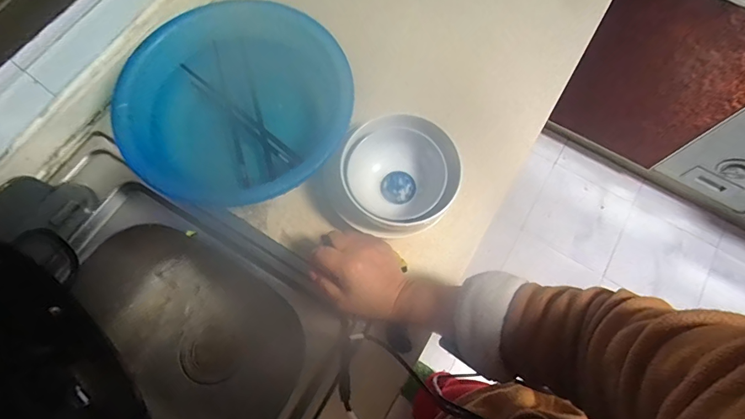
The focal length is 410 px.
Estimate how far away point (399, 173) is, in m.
0.498
